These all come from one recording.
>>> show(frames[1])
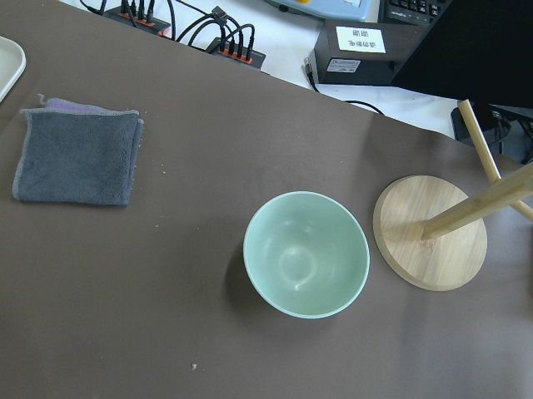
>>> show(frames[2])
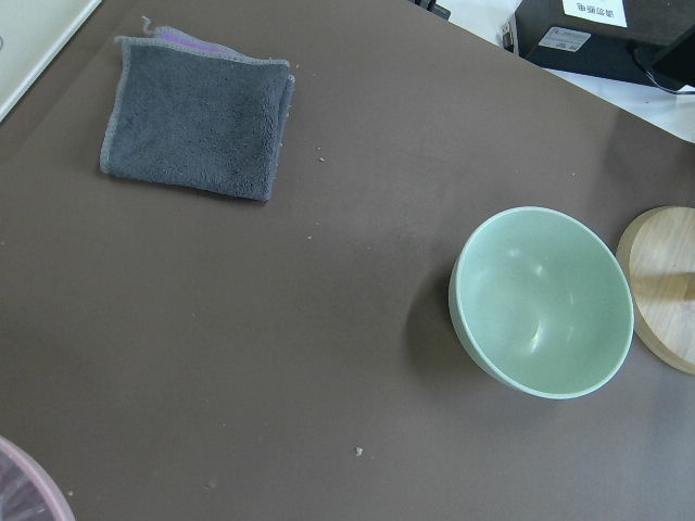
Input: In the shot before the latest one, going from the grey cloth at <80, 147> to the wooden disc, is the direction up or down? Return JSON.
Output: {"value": "down"}
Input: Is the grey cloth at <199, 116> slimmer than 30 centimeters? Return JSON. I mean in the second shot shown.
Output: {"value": true}
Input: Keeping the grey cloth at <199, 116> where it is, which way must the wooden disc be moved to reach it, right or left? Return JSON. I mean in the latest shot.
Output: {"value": "left"}
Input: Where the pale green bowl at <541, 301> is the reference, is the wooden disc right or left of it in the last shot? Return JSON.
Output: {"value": "right"}
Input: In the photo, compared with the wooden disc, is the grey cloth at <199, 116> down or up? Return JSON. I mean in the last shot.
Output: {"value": "up"}
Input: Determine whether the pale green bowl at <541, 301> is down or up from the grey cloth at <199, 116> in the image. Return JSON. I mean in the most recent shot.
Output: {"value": "down"}
